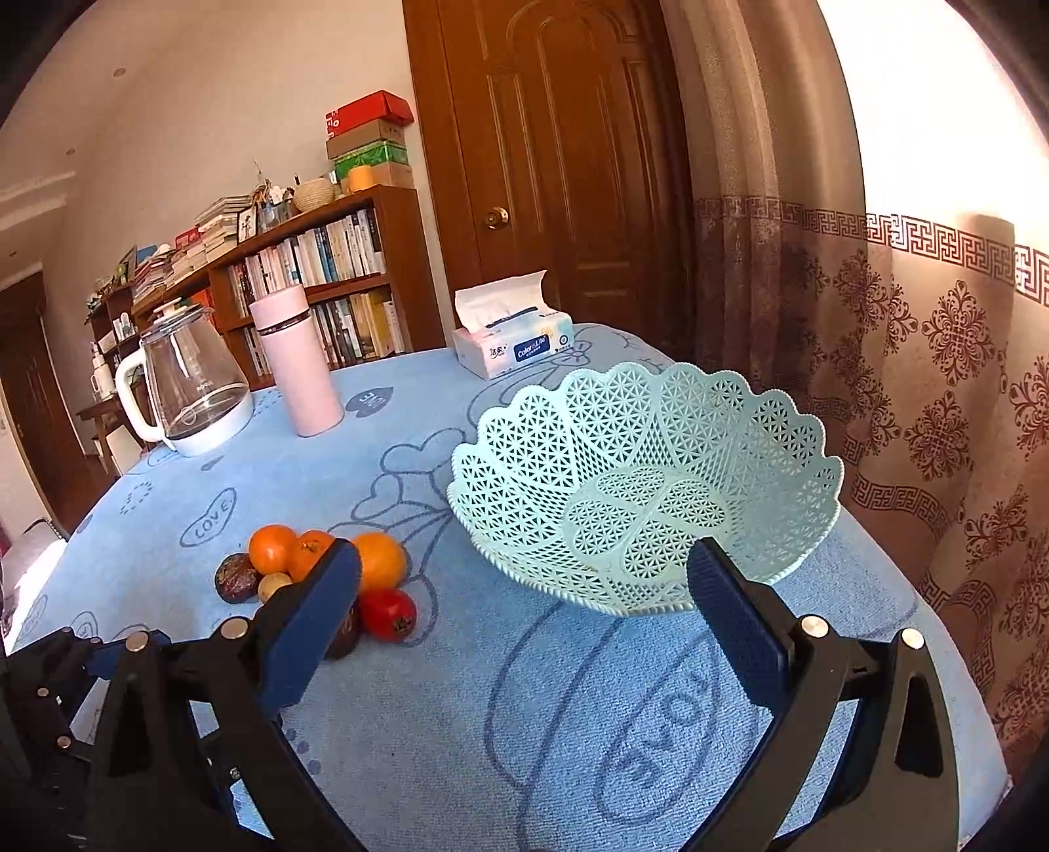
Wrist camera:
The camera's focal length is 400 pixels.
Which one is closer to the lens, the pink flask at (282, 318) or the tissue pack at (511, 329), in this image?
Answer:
pink flask
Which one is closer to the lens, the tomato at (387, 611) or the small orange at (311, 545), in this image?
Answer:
tomato
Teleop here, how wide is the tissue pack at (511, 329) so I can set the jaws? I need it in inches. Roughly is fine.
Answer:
6
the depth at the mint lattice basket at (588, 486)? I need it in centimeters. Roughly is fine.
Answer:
27
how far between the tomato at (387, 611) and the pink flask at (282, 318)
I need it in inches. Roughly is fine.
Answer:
13
